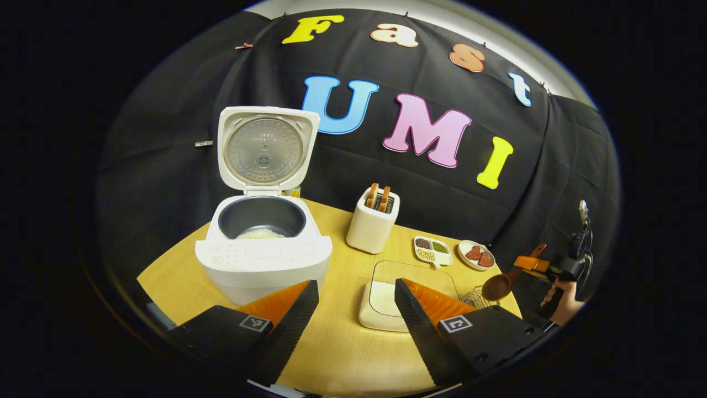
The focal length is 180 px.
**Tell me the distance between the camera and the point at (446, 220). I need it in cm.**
77.7 cm

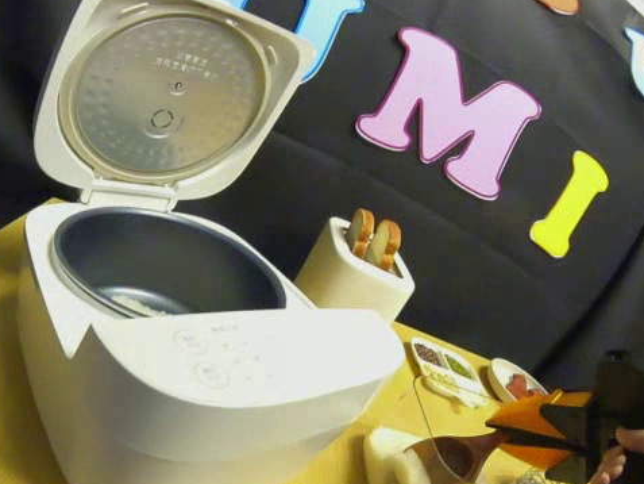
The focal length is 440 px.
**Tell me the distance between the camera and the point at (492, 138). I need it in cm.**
84.2 cm

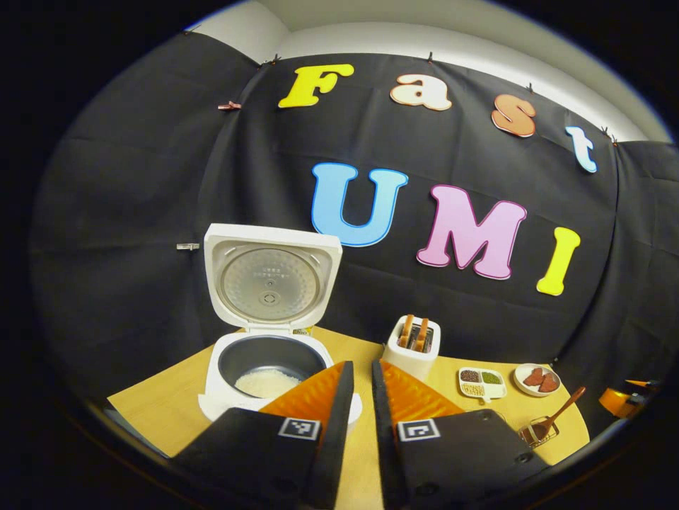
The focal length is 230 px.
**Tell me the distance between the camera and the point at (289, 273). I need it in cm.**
42.9 cm

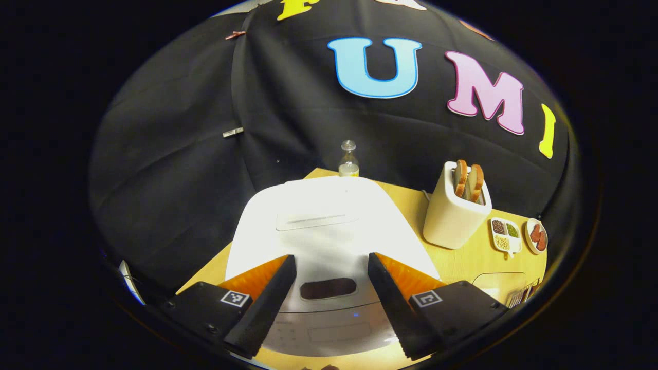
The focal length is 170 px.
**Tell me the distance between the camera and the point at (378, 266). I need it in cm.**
12.4 cm

